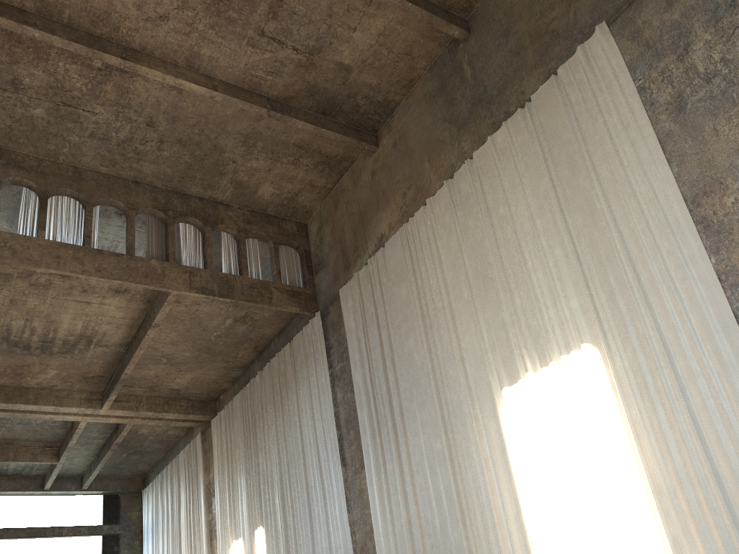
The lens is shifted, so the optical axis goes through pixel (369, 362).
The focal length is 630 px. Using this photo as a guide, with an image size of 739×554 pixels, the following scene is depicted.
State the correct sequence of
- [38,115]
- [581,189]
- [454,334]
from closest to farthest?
1. [581,189]
2. [454,334]
3. [38,115]

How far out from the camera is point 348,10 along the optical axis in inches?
451

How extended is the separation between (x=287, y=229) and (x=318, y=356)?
364 centimetres

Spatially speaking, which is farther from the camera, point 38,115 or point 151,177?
point 151,177

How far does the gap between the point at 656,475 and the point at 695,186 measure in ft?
11.7

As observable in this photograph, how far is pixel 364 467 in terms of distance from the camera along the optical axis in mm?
13341

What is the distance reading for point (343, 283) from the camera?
48.9 ft

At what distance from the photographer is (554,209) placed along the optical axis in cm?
943

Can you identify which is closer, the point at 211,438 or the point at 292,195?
the point at 292,195

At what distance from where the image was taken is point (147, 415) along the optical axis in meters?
20.3

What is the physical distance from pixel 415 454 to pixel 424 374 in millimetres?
1470

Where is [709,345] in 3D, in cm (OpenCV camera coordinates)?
(388, -20, 724)

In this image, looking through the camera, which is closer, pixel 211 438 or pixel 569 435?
pixel 569 435

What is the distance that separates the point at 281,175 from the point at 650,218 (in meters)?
9.39

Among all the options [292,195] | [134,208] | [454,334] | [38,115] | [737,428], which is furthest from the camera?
[292,195]

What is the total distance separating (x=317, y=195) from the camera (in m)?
16.0

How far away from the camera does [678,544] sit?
24.0ft

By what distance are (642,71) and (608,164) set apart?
1.30 meters

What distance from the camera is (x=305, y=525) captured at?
14.9m

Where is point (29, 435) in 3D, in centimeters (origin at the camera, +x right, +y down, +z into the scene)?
(-1164, 249, 2174)

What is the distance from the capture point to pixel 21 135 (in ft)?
42.4

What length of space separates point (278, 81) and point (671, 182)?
26.4 feet

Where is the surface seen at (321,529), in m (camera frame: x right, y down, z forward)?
(-1.08, 3.75, 14.27)
